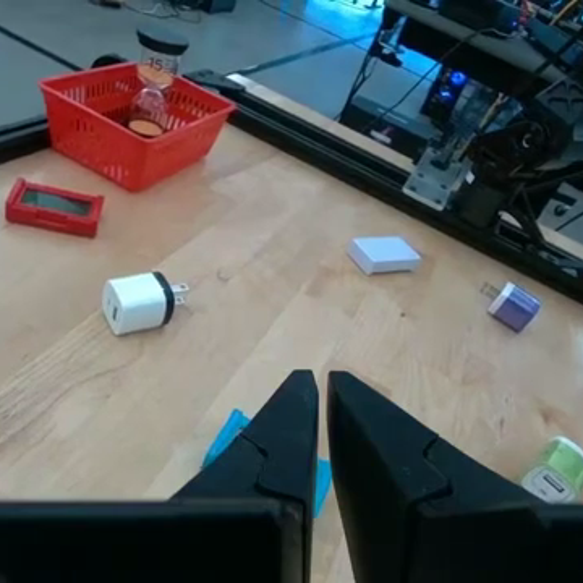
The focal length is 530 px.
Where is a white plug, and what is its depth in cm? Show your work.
Pixel: (140, 297)
Opposite edges: (140, 273), (151, 327)
Apparent span = √((151 − 140)² + (327 − 273)²) = 55 px
Real span ≈ 3.3 cm
Depth = focal length × real span ÷ apparent span = 530 × 3.3 ÷ 55 = 31.8 cm
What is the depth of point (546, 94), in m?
0.49
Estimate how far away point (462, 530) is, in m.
0.05
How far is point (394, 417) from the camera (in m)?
0.08
